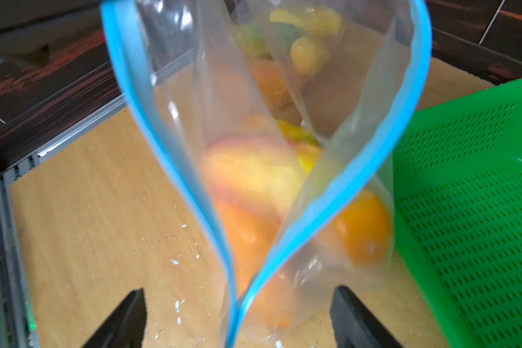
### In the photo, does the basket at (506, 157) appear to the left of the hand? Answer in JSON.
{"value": false}

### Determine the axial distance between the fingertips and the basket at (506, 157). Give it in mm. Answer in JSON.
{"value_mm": 239}

